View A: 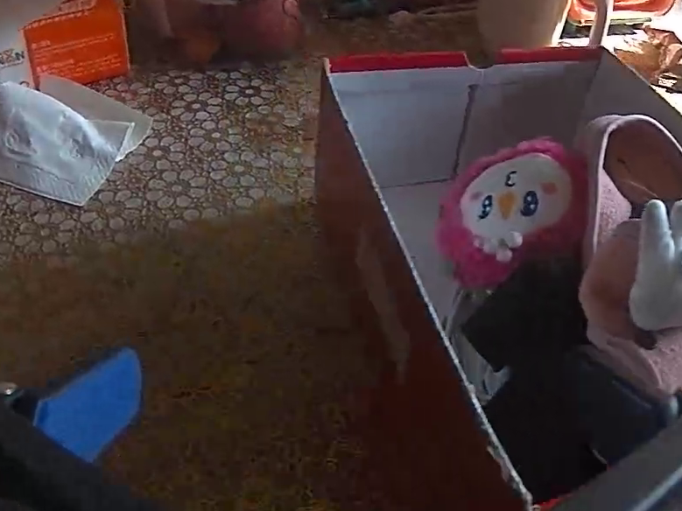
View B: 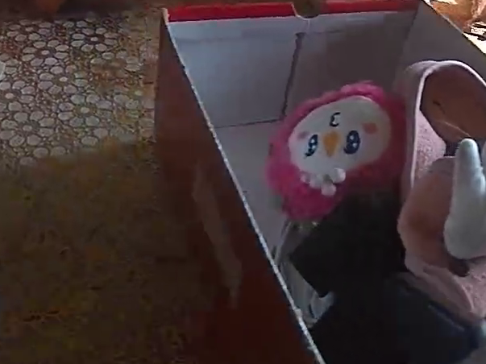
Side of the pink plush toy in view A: right.
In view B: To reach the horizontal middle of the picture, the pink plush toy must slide left.
